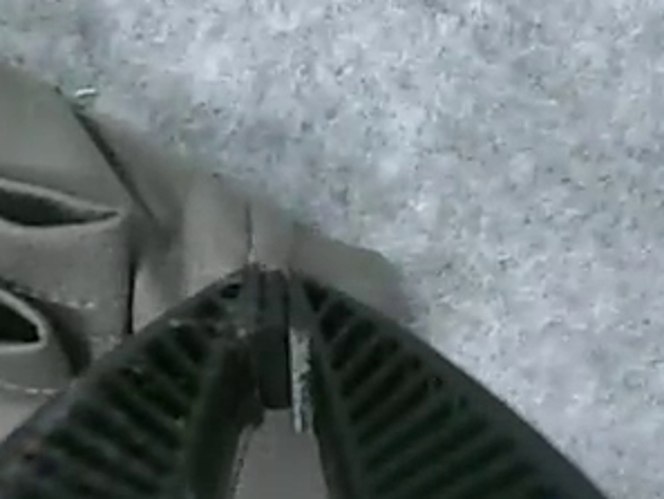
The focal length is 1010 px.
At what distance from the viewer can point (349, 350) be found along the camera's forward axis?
118 mm

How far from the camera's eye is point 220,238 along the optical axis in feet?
0.488

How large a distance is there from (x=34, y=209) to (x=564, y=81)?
0.264ft

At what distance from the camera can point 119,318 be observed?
0.493 ft

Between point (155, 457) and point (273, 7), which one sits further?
point (273, 7)

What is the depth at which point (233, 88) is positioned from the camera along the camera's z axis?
152 millimetres

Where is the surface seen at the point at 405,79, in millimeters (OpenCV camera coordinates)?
(11, -26, 152)

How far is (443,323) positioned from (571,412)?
0.088 ft

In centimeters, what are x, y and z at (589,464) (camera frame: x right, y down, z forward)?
(4.3, 3.6, 17.3)

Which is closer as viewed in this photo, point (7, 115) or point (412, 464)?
point (412, 464)

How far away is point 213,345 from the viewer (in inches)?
4.60

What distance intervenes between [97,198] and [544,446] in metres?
0.076

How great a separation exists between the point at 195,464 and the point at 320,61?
71mm

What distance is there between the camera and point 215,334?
11.9cm

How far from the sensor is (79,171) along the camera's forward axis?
145 mm

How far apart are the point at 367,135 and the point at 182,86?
29 millimetres

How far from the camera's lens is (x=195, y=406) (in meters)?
0.107

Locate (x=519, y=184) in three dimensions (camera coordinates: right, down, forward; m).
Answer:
(0.029, -0.010, 0.158)

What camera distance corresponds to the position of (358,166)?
0.156 metres

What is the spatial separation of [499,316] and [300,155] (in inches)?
1.64
